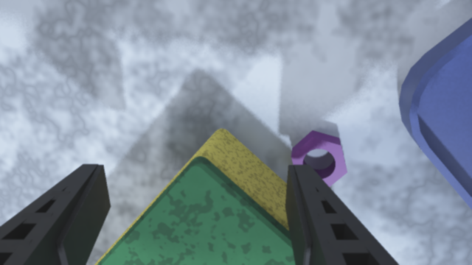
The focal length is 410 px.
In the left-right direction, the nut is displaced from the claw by 4 cm right.
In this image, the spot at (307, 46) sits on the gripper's right.
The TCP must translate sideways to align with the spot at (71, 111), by 5 cm left.
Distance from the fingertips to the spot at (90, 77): 6 cm.
